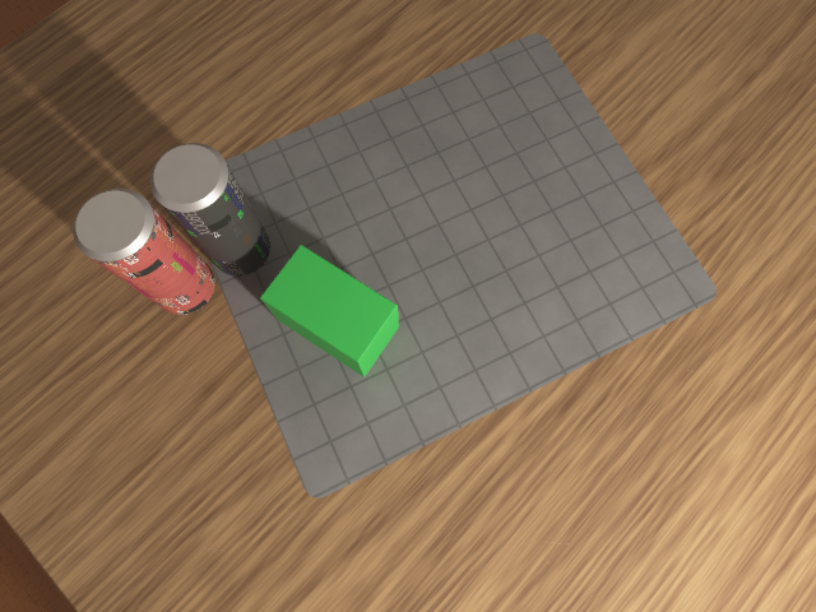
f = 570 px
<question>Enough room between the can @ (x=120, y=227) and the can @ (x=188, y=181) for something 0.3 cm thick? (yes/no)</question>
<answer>yes</answer>
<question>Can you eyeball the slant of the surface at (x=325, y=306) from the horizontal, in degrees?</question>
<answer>0°</answer>
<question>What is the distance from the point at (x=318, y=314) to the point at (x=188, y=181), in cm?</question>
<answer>12.8 cm</answer>
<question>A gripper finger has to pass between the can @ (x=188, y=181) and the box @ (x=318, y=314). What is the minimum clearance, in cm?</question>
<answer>4.0 cm</answer>
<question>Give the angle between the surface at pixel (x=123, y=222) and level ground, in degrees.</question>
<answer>0°</answer>
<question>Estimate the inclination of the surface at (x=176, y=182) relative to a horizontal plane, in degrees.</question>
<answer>0°</answer>
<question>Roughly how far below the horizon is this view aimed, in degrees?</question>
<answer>73°</answer>
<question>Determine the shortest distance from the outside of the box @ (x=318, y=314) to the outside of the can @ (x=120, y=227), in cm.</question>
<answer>6.2 cm</answer>
